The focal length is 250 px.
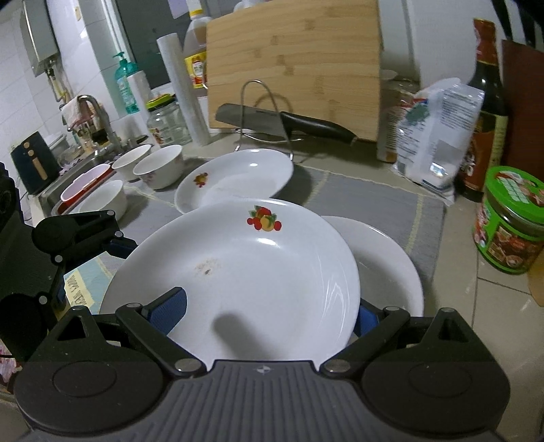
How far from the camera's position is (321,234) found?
0.510 ft

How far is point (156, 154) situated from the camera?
492 mm

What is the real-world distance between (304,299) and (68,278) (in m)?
0.406

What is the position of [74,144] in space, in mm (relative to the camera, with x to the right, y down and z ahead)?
(-1210, -563, 1217)

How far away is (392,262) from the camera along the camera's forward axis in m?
0.201

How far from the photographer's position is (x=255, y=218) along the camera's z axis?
0.190 m

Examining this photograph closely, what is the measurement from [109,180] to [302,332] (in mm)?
696

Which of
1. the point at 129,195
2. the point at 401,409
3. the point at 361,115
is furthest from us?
the point at 129,195

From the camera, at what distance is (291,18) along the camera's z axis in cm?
30.4

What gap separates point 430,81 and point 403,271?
1.051ft

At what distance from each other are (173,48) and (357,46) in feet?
1.289

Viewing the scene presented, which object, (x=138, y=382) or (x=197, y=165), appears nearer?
(x=138, y=382)

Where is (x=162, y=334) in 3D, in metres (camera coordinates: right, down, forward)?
(-0.032, 0.032, 0.071)

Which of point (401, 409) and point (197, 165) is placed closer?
point (401, 409)

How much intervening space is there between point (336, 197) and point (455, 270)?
0.179 m

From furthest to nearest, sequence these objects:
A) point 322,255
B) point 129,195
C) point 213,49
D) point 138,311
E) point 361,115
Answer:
point 129,195 > point 213,49 > point 361,115 > point 322,255 > point 138,311

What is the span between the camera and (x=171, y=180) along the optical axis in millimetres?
454

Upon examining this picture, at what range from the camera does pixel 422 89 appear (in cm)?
29.6

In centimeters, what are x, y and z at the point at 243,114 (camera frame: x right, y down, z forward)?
(-3.8, -21.8, 43.4)

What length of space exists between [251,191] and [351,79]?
22.8cm

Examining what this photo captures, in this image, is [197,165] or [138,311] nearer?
[138,311]

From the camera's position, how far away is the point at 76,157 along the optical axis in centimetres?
106.7

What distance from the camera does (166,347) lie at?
0.063 meters
